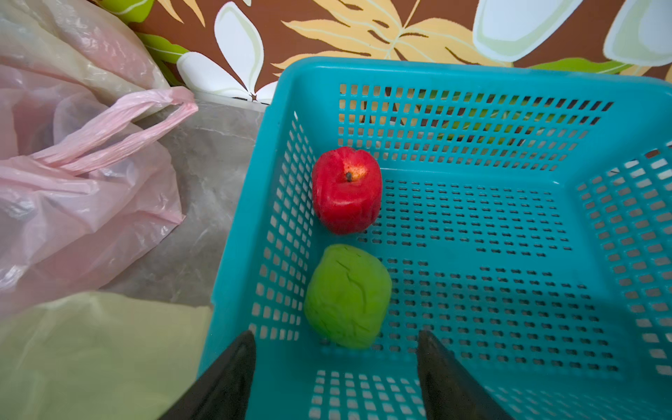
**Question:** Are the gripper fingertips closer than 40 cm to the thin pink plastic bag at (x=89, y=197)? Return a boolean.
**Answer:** true

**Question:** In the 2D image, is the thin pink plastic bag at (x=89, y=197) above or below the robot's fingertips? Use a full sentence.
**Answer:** In the 2D image, the thin pink plastic bag at (x=89, y=197) is above the robot's fingertips.

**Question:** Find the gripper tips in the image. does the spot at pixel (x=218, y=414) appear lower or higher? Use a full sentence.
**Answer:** The spot at pixel (x=218, y=414) is lower in the image.

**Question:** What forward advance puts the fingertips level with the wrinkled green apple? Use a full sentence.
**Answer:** The forward offset of the wrinkled green apple from the gripper's fingertips along the tool axis is 6.3 cm.

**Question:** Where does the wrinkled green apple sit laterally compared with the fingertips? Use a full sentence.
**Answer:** The horizontal offset in the image from the tool tip to the wrinkled green apple is 0.9 cm right.

